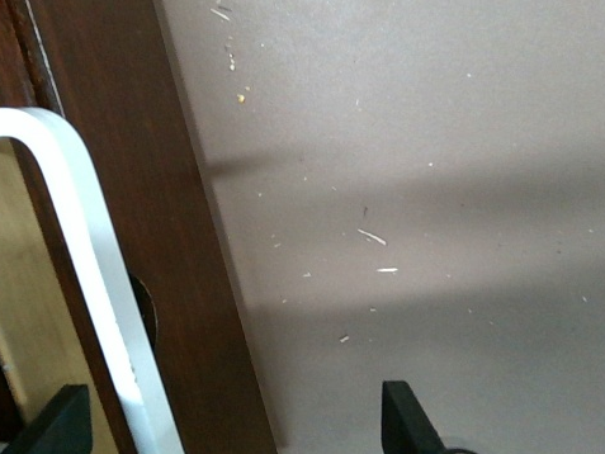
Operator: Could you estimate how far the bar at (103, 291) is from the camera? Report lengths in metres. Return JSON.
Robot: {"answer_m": 0.131}
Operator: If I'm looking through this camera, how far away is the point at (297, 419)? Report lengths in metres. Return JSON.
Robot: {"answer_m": 0.315}
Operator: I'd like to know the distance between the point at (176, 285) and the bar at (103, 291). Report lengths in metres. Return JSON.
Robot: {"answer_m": 0.096}
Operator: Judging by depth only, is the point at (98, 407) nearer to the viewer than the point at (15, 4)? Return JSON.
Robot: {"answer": true}
